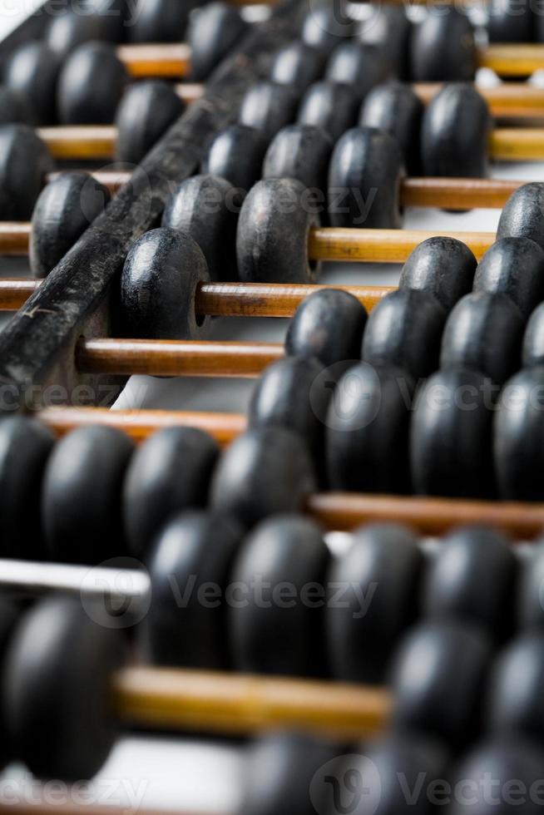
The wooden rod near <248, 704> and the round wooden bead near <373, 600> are 2.2 centimetres apart.
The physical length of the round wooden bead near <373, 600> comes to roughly 2.1 centimetres.
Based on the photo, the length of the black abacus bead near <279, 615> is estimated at 2.1 centimetres.
